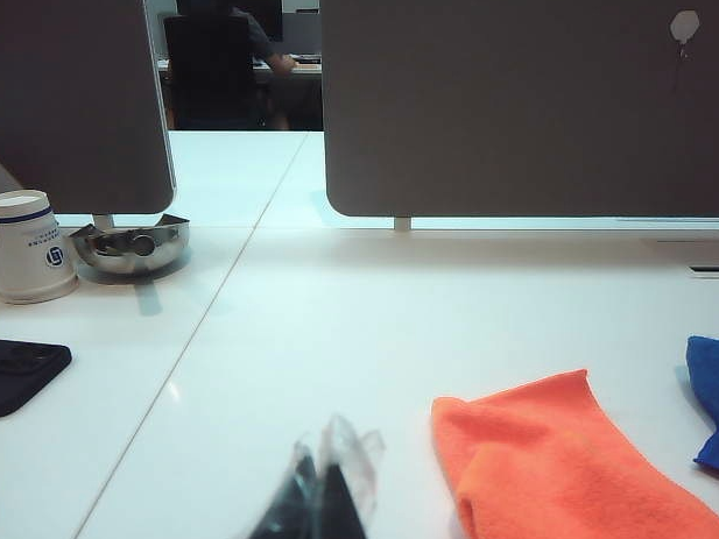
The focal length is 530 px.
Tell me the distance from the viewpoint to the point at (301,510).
Around 0.082 meters
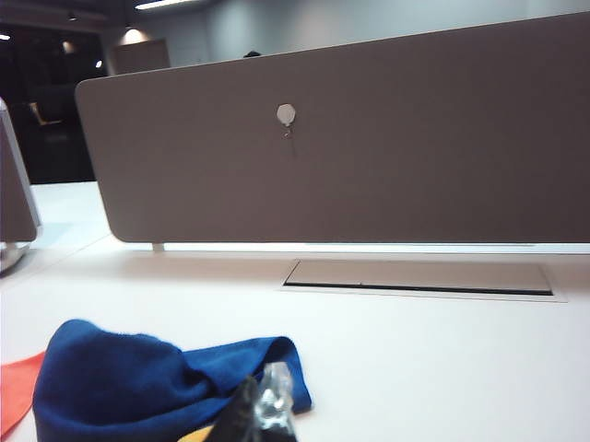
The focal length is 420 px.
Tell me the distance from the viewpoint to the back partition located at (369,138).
Around 0.665 meters
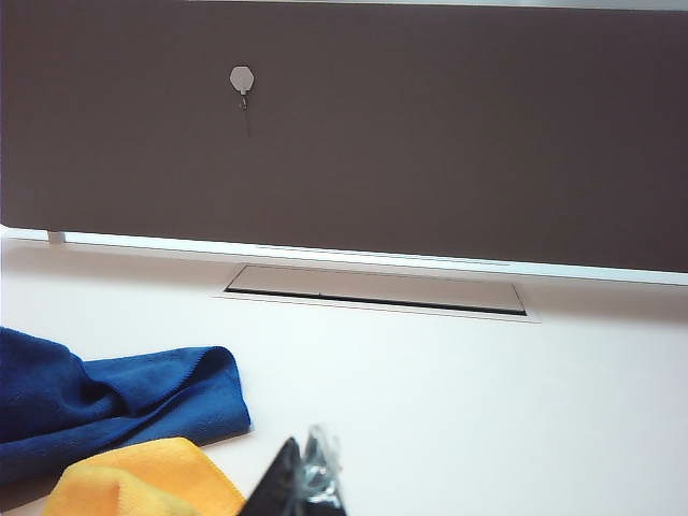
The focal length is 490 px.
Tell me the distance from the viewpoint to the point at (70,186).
Around 0.727 meters
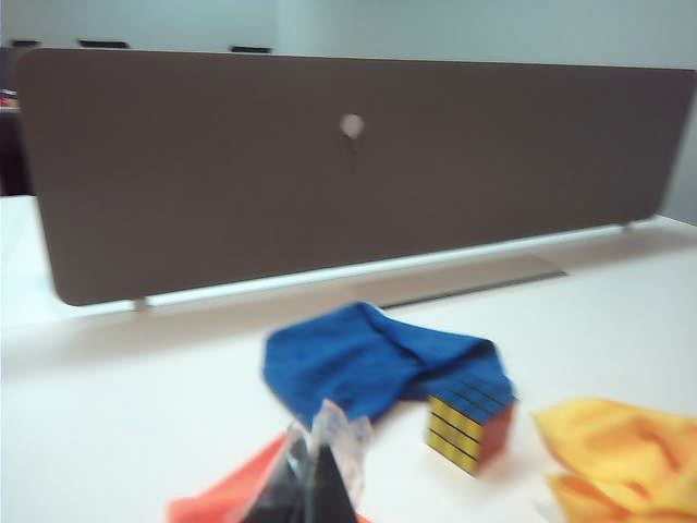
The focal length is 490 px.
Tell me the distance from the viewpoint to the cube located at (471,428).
Around 0.431 meters
